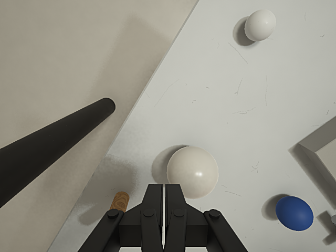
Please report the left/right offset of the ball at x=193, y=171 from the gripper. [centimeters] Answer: right 2.8 centimeters
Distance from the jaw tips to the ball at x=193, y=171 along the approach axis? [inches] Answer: approximately 2.8 inches
